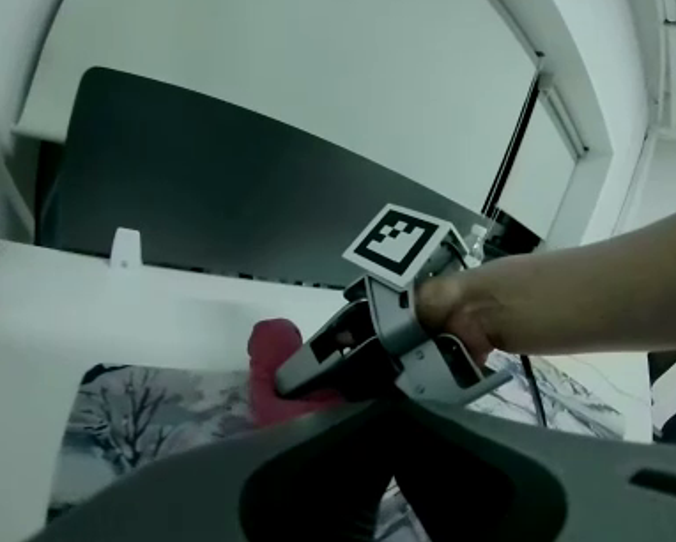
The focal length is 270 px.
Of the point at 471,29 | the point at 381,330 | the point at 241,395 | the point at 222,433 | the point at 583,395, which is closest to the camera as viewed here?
the point at 381,330

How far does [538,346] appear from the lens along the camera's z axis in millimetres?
142

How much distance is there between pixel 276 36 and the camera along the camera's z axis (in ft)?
1.43

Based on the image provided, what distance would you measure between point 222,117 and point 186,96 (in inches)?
2.10

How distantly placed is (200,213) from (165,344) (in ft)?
0.62

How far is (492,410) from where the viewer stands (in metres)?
0.30

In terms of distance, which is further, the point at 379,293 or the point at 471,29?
the point at 471,29

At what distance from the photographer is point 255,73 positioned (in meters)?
0.46

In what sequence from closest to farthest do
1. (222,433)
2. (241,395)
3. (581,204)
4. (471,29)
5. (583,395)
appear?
(222,433) < (241,395) < (583,395) < (471,29) < (581,204)

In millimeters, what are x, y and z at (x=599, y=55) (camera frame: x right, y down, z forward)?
(1060, -961, 613)

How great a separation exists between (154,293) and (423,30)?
31.54 inches

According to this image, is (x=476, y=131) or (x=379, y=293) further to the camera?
(x=476, y=131)

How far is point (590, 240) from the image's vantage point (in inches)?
48.75

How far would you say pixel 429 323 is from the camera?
17.6cm

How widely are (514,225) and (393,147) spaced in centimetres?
101.2

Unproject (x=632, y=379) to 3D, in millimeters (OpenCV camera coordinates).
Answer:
(942, 371, 512)

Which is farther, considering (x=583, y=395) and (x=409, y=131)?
(x=409, y=131)

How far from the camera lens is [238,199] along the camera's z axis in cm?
37.8

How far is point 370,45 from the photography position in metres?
0.50

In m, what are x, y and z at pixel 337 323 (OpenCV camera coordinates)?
(-0.001, 0.039, 0.201)

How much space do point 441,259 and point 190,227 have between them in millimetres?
342

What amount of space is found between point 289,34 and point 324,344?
1.924ft

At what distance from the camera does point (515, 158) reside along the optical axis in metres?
0.93
